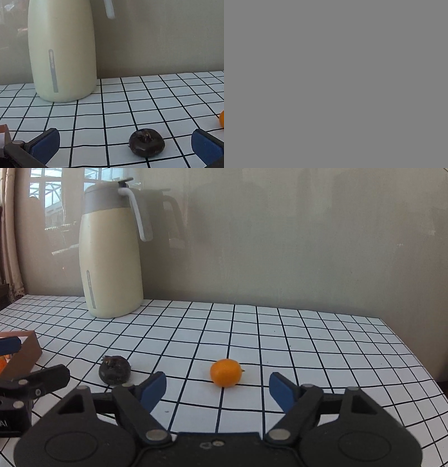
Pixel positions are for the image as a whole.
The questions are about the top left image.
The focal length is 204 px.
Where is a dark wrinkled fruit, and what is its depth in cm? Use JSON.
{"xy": [147, 143], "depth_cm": 23.3}
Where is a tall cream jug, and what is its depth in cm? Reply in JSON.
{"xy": [63, 29], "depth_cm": 32.4}
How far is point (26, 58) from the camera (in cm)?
46.3
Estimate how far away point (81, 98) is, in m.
0.381
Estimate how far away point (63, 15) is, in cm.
31.7
